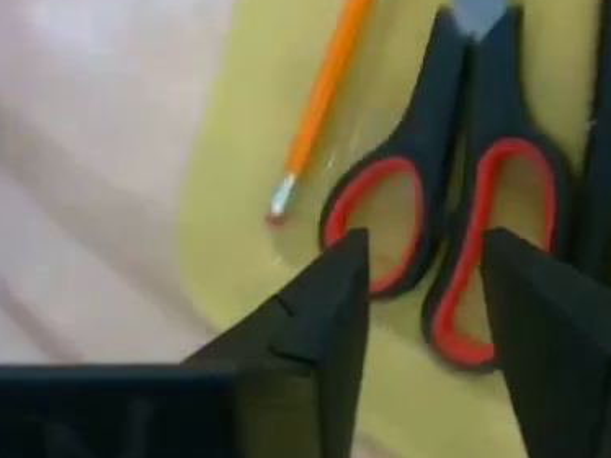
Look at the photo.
> Is it false that the red-handled scissors seen at [463, 184] sits right of the photo's centre?
[1] no
[2] yes
[1]
> If you nudge a selection box from the orange pencil seen at [348, 36] to the red-handled scissors seen at [463, 184] on this image using arrow keys, do you press left or right?
[1] left
[2] right
[2]
